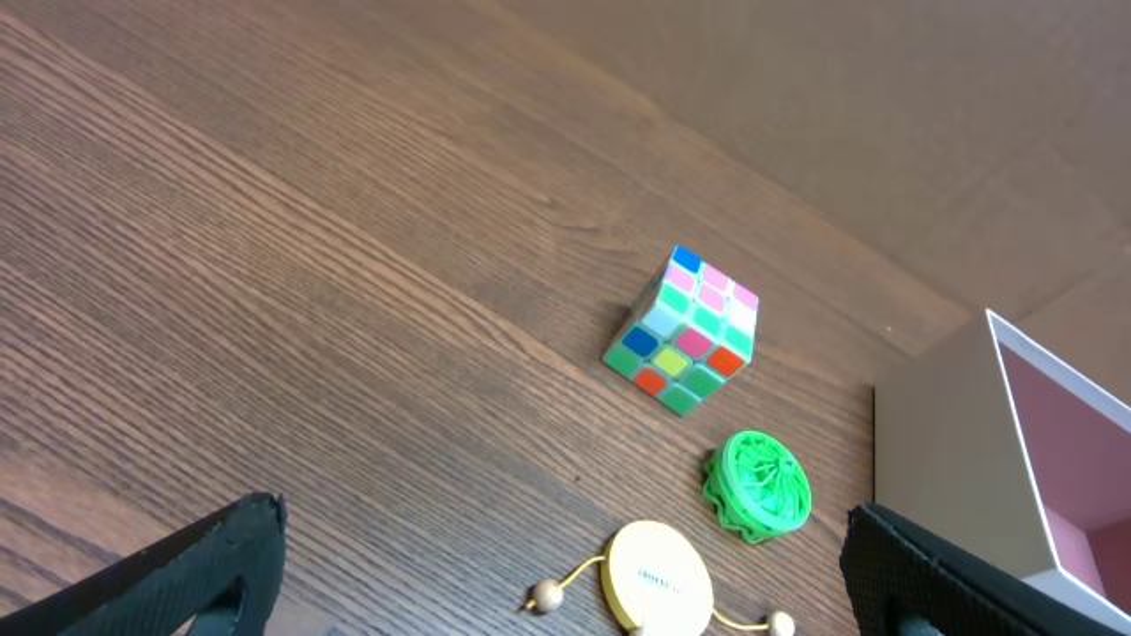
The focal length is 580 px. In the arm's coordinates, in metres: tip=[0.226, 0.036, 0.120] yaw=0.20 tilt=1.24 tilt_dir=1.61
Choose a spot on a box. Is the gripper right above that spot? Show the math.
Box: at (1002, 433)
Spot straight below the gripper: below the image
Gap right in the image ~ 0.263 m
Gap up in the image ~ 0.114 m
Image right, in the arm's axes = (cos(yaw), sin(yaw)) = (cos(0.20), sin(0.20)) = (0.980, 0.199)
Image up, in the arm's axes = (-sin(yaw), cos(yaw)) = (-0.199, 0.980)
Move = gap right * image right + gap up * image up = 0.263 * (0.980, 0.199) + 0.114 * (-0.199, 0.980) = (0.235, 0.164) m
Goal = tip + move = (0.226, 0.036) + (0.235, 0.164) = (0.461, 0.200) m
Distance to move = sqrt(0.235**2 + 0.164**2) = 0.287 m
Lined up (within 0.02 m)? 0.287 >= 0.02, so no
